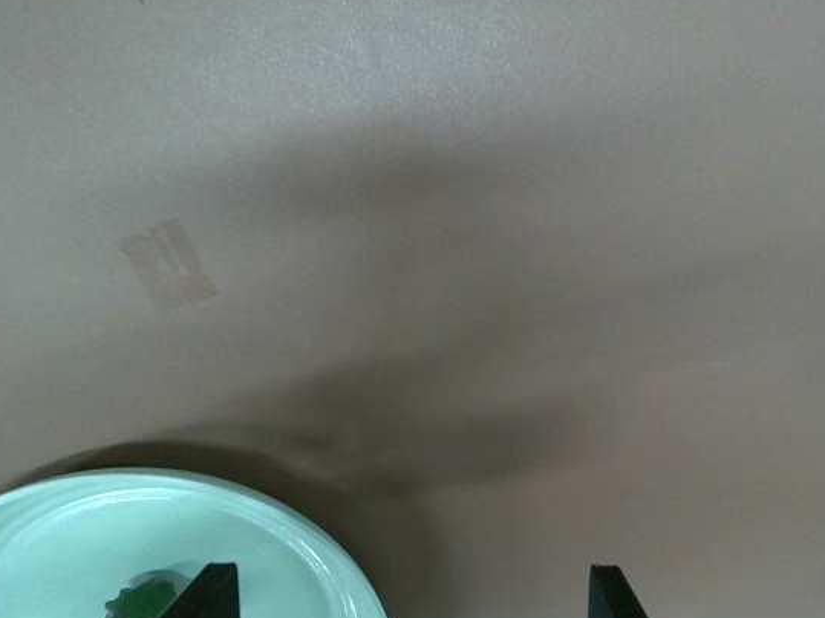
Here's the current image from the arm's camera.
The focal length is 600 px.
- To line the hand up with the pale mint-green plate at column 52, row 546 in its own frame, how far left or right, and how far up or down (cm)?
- Left by 15.3 cm, down by 2.3 cm
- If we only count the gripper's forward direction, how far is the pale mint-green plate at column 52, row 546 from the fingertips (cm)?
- ~7.4 cm
